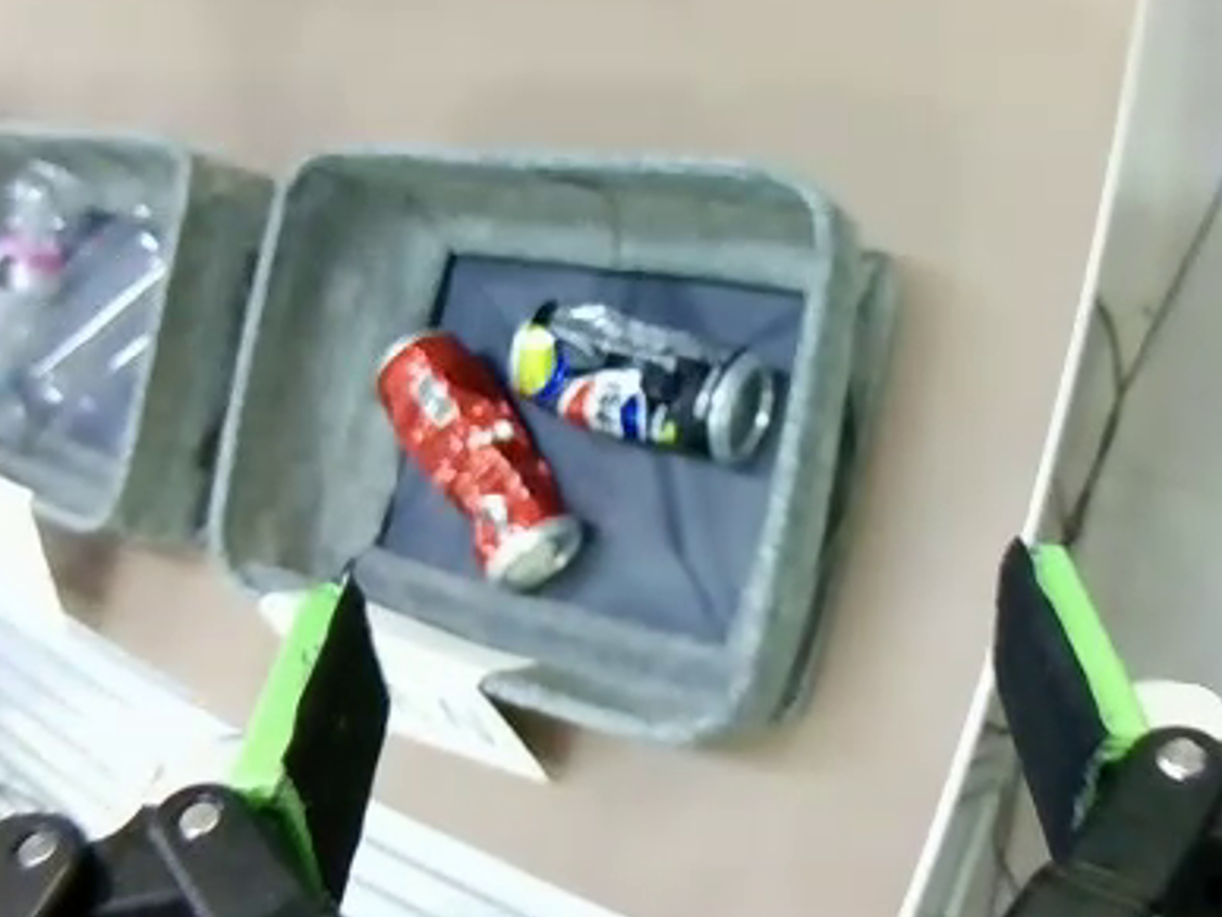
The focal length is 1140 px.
| the red can est. width (centimeters) | 5 |
